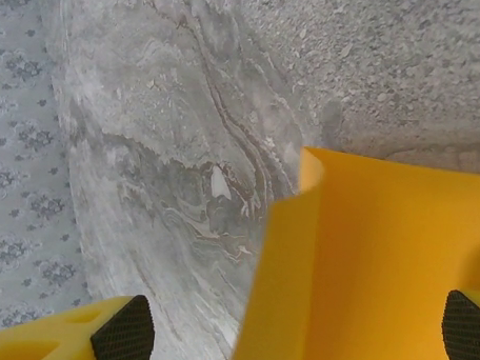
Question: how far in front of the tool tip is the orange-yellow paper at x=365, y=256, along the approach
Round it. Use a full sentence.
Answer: The forward offset of the orange-yellow paper at x=365, y=256 from the gripper's fingertips along the gripper's axis is 3 centimetres.

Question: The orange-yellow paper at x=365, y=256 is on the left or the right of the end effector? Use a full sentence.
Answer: Compared with the jaws, the orange-yellow paper at x=365, y=256 is off to the right.

